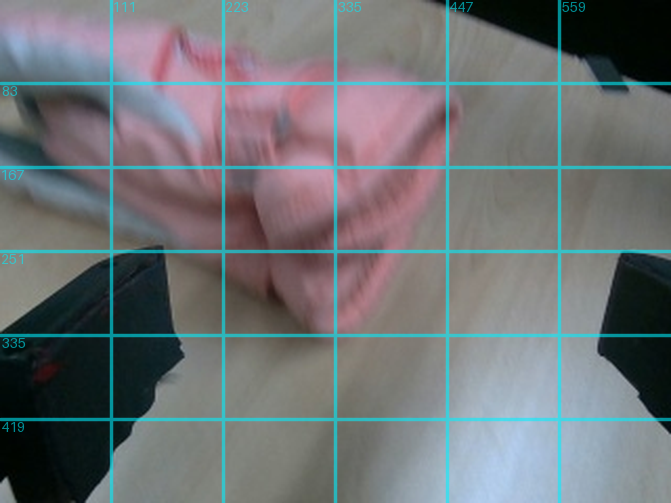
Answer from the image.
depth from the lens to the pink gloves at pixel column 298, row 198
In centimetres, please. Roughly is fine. 16
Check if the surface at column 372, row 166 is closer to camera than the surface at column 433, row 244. yes
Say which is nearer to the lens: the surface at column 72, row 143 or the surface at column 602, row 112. surface at column 72, row 143
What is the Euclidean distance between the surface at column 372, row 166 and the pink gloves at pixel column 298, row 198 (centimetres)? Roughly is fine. 3
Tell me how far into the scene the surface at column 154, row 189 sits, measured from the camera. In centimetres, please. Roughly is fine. 20
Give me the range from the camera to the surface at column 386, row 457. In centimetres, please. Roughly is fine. 18
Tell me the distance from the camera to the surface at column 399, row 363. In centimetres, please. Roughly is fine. 21
